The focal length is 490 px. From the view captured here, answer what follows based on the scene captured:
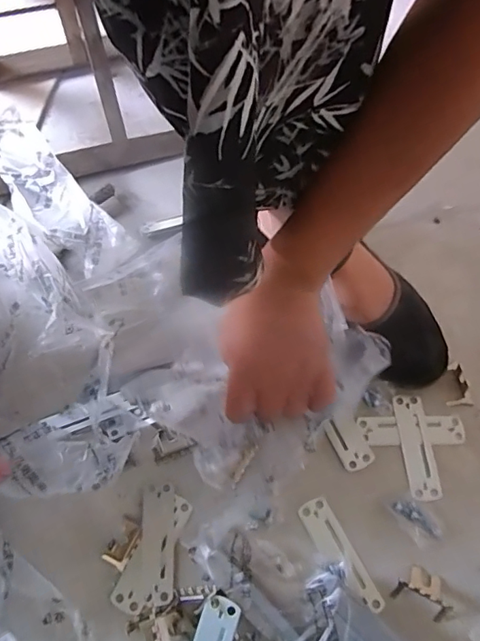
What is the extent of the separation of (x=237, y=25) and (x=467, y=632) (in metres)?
0.42

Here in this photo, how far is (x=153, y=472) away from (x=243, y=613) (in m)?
0.14

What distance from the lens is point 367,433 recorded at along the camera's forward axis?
0.45 m

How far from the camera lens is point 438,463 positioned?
0.43m

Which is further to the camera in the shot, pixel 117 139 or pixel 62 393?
pixel 117 139

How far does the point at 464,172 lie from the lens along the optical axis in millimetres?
598

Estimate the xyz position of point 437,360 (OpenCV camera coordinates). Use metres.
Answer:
(0.179, 0.037, 0.448)

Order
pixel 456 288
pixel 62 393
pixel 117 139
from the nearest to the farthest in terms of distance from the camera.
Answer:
pixel 62 393, pixel 456 288, pixel 117 139

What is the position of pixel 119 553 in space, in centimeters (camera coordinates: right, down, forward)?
(-10.0, 19.3, 38.6)

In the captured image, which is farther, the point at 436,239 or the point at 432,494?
the point at 436,239

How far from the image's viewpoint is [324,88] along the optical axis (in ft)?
0.85

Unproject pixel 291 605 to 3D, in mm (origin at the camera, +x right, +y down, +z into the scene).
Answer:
(38, 214, 354)

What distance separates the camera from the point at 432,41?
0.28m

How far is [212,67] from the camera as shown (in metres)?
0.17

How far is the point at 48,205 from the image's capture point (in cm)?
51.9

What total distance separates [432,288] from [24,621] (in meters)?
0.48

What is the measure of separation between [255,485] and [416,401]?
17.5 centimetres

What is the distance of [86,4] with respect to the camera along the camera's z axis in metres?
0.55

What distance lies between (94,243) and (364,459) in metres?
0.34

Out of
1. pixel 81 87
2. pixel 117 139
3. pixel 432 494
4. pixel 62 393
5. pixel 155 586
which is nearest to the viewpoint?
pixel 155 586

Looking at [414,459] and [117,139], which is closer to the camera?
[414,459]

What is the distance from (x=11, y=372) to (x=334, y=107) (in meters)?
0.37

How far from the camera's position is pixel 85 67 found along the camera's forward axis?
693 mm
